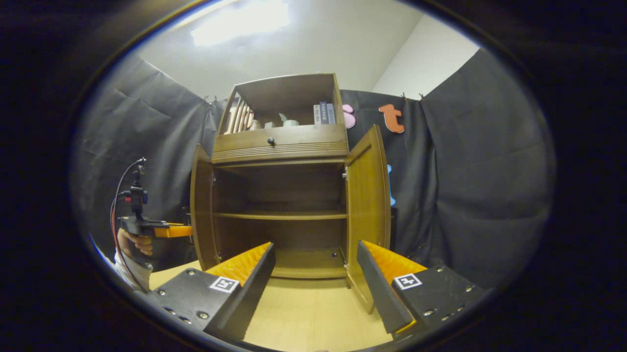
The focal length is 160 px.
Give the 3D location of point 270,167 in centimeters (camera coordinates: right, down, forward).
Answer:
(-17.3, -5.5, 59.2)

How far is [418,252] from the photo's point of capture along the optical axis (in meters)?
0.746

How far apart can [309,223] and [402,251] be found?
0.618 metres

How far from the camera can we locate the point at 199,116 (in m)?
0.928

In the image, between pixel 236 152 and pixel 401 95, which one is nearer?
pixel 236 152

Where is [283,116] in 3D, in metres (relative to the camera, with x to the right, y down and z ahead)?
(-0.158, -0.373, 0.742)

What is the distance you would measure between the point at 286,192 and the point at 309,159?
0.342 metres

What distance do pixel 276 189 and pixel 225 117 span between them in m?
0.500

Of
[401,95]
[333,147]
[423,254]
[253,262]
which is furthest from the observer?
[401,95]

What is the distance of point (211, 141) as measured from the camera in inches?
38.65

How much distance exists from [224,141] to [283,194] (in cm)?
42.4

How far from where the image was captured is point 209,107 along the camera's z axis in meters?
0.997

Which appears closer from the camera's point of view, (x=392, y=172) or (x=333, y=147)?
(x=333, y=147)

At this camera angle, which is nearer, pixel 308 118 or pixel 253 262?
pixel 253 262

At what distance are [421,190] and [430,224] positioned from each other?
27.1cm

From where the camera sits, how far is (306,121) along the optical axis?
90.6 cm

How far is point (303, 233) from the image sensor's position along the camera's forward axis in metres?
0.789

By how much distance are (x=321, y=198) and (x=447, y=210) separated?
0.761m

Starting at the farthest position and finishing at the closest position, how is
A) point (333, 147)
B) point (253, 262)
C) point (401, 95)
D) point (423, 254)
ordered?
1. point (401, 95)
2. point (423, 254)
3. point (333, 147)
4. point (253, 262)

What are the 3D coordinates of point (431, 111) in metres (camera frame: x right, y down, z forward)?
(0.822, -0.543, 0.767)

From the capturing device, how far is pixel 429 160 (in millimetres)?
812

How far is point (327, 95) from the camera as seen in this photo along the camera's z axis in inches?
31.14

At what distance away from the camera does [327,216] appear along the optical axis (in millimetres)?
481
